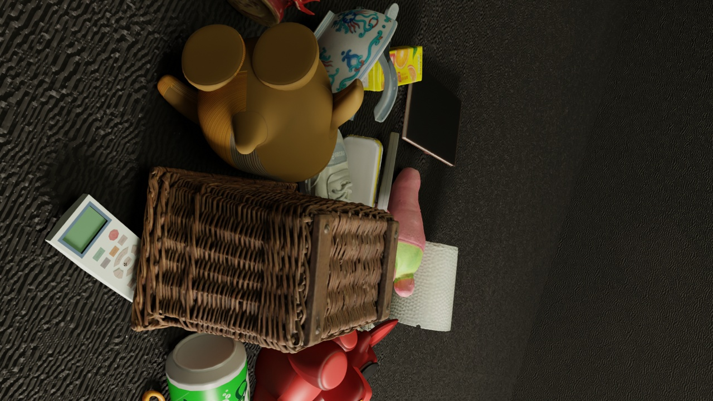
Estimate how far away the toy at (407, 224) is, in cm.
90.5
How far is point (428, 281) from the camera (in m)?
0.948
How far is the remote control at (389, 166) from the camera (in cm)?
82.6
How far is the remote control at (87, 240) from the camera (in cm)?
48.4
